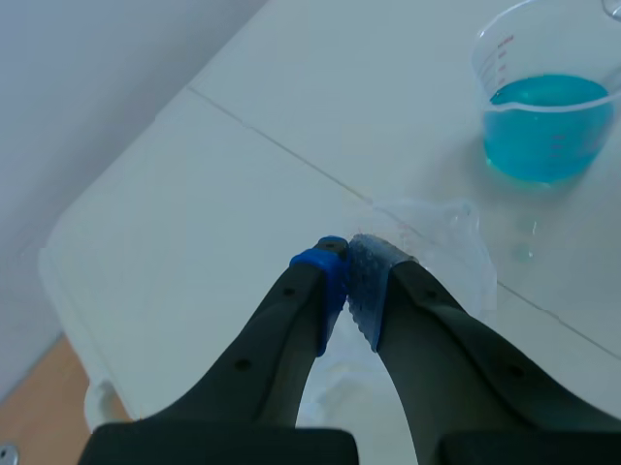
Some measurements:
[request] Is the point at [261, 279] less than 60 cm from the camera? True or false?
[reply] True.
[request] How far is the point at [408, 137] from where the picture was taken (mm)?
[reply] Maybe 324 mm.
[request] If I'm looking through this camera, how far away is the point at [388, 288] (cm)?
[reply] About 10.4 cm from the camera.
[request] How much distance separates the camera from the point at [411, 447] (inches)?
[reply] I'd estimate 9.0 in.
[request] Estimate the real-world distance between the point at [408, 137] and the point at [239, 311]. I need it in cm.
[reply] About 20.4 cm apart.
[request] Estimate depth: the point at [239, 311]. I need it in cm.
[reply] The point at [239, 311] sits about 31.2 cm away.
